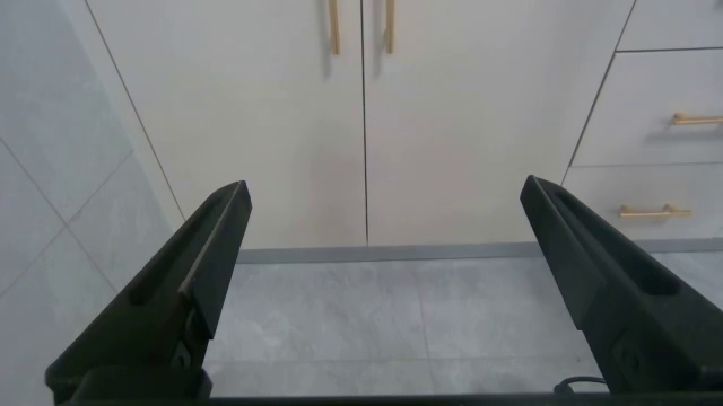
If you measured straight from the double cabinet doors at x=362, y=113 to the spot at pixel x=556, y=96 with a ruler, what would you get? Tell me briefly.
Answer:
Close to 33.2 cm.
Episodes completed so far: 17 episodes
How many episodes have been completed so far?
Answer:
So far, 17 episodes have been completed.
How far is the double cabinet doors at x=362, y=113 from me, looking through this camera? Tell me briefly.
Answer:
Close to 63.5 cm.
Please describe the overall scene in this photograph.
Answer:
Two dark gripper jaws extend into view from the lower left and lower right, with an open space between them. Beyond them are white cabinet doors and drawers with gold-coloured handles, above a grey tiled floor. A section of grey tiled surface is also visible on the left, and a short piece of black cable appears near the bottom right.
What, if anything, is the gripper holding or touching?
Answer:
The gripper is not holding anything.
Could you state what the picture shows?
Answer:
The picture shows an open, dark-coloured gripper in front of white cabinetry with gold-coloured handles and a grey tiled floor.
